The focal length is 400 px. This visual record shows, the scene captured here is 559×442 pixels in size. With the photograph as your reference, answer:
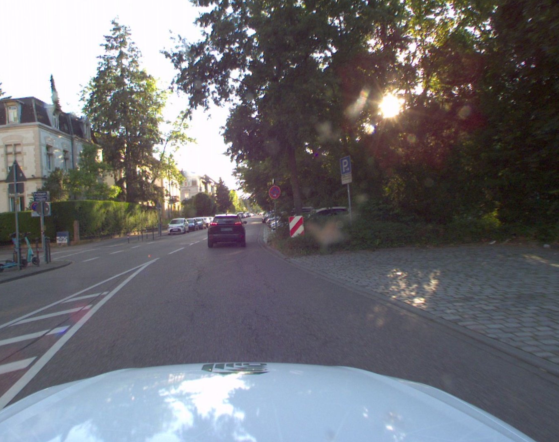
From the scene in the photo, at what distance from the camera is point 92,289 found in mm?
8200

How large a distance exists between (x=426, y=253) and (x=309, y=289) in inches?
241

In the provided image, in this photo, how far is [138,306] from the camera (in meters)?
6.48

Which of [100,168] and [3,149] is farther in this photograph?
[100,168]

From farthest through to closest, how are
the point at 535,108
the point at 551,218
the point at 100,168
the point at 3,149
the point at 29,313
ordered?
the point at 100,168 → the point at 3,149 → the point at 551,218 → the point at 535,108 → the point at 29,313

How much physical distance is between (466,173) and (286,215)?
660 centimetres

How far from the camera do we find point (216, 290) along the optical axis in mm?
7956

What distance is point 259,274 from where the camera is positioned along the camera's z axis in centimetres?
1024

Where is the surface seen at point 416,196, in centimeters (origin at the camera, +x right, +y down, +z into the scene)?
(501, -91, 1582)

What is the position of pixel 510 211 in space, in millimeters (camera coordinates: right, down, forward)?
(7703, -345, 14724)

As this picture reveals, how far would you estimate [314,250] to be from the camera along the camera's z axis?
1420 cm

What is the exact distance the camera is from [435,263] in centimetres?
1091

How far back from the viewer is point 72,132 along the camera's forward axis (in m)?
39.2

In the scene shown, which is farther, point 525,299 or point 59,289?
point 59,289

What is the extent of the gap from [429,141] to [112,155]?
38.0 metres

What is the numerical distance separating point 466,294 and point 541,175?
29.7 feet

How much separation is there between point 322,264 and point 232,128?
6.14 meters

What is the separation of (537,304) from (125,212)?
36.3 m

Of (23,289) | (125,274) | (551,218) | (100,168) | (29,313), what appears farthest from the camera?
(100,168)

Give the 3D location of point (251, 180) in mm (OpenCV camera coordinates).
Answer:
(-4436, -5850, 57965)

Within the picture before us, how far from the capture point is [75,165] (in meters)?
38.8

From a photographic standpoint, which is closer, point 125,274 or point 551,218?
point 125,274

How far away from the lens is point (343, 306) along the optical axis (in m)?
6.76
